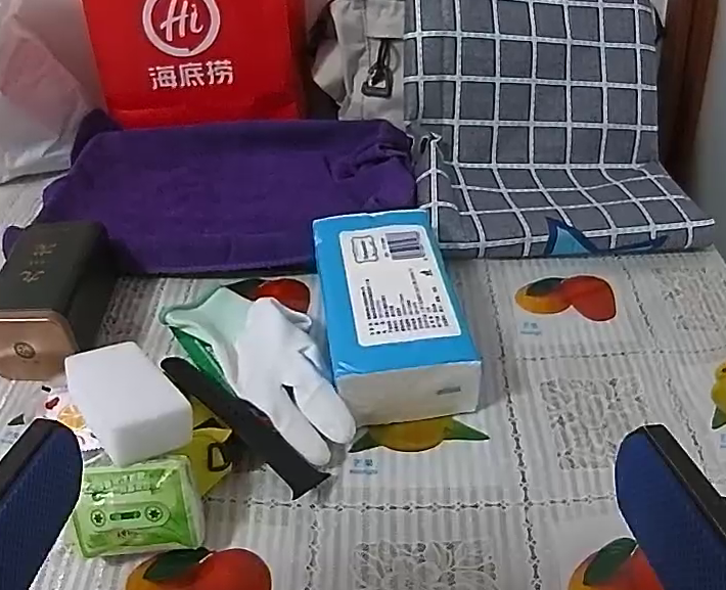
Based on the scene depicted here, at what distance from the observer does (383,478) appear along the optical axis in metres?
0.373

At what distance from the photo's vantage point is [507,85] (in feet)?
1.907

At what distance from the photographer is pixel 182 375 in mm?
399

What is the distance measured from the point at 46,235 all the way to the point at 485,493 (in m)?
0.384

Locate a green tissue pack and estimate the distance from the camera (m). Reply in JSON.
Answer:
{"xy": [135, 509], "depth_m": 0.314}

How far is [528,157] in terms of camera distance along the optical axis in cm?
60.7

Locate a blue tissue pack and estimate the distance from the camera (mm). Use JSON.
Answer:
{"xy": [394, 313], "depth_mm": 400}

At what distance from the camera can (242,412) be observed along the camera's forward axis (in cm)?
37.9

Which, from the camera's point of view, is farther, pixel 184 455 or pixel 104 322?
pixel 104 322

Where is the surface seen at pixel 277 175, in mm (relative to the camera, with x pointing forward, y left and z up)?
(631, 87, 121)

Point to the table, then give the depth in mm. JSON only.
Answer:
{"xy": [640, 410], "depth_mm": 404}

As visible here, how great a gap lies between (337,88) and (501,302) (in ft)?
1.075

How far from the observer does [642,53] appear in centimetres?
57.7

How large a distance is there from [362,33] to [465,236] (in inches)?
10.64

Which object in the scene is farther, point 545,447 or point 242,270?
point 242,270

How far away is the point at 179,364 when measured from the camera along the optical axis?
409 millimetres

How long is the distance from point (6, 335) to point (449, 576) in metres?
0.338

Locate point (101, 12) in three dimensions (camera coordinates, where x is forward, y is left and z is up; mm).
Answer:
(587, 282, 300)

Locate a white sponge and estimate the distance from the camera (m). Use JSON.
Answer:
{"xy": [130, 402], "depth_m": 0.332}

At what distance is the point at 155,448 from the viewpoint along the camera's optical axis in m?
0.329

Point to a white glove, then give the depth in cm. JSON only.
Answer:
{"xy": [288, 369], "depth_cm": 38.7}
